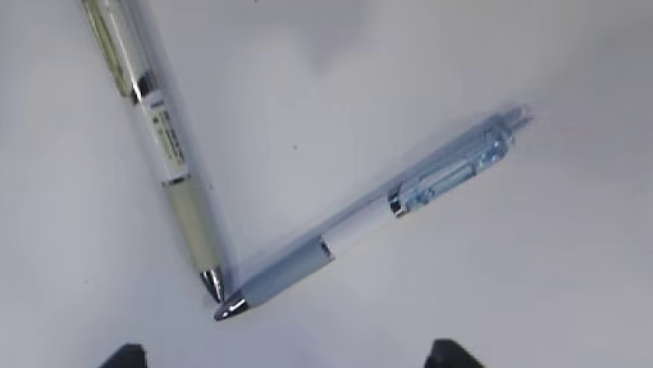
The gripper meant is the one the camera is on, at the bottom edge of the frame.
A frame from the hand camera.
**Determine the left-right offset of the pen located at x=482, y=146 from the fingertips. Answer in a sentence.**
Laterally, the pen located at x=482, y=146 lies away from the gripper tips by 7.9 centimeters right.

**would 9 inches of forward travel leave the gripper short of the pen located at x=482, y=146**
nope

